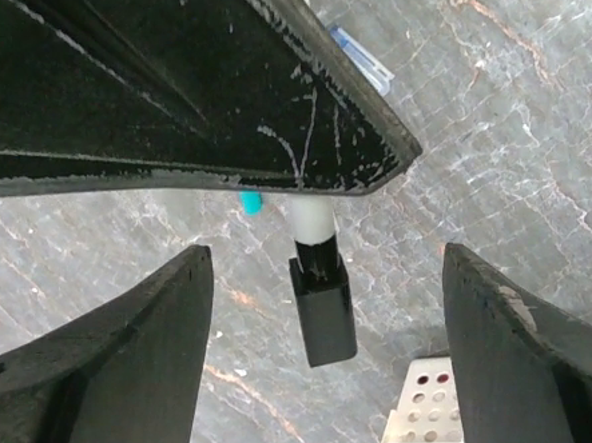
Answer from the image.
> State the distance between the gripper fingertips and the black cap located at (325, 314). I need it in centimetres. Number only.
2.5
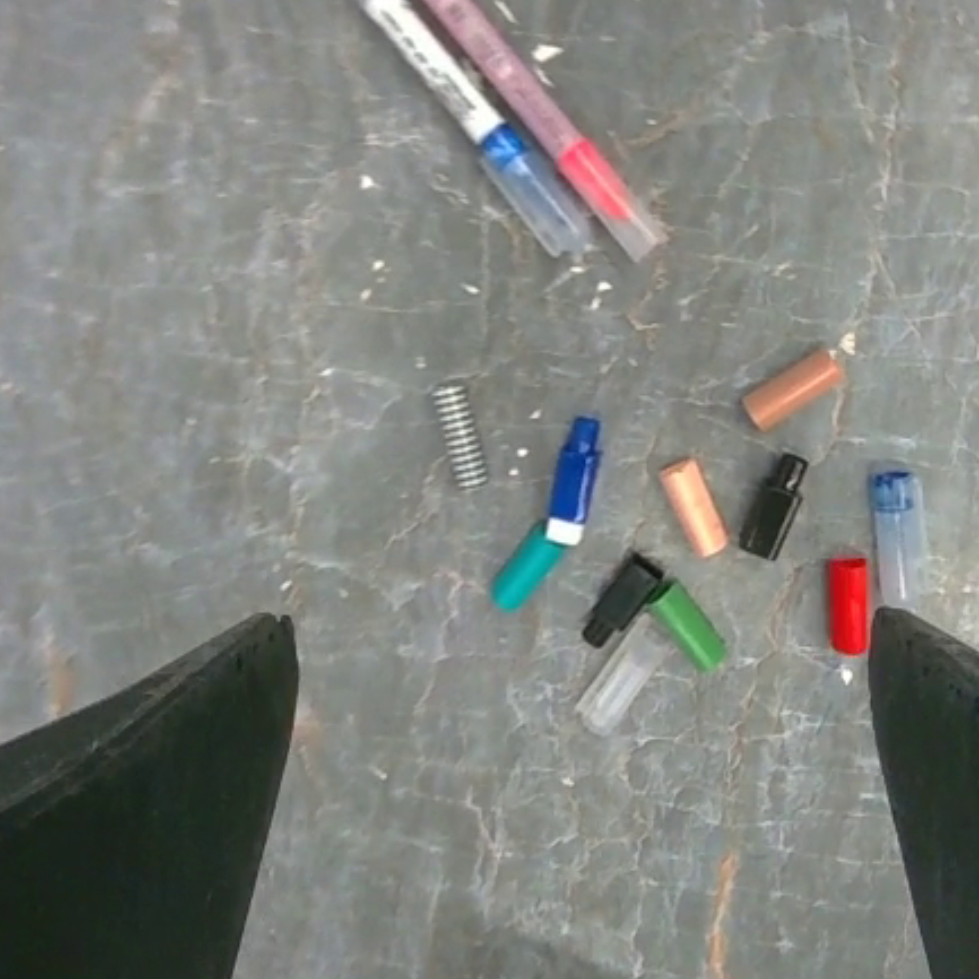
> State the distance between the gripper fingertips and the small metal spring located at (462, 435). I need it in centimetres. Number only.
18.2
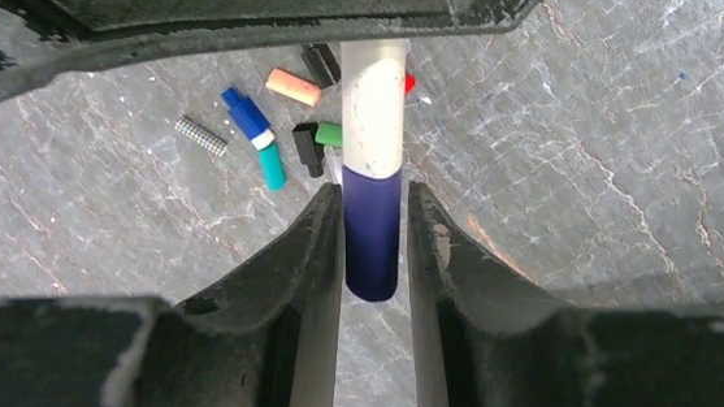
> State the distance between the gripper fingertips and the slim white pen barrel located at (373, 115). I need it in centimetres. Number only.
4.5
